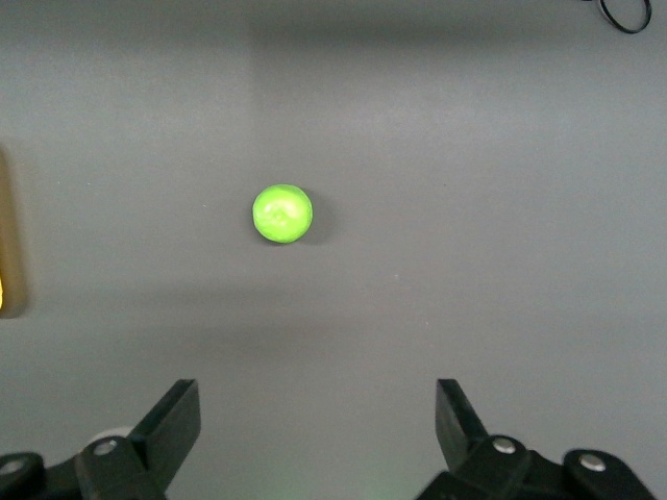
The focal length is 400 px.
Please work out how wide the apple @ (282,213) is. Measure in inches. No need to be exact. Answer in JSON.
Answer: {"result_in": 3}
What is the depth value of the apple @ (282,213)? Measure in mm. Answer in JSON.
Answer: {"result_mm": 502}
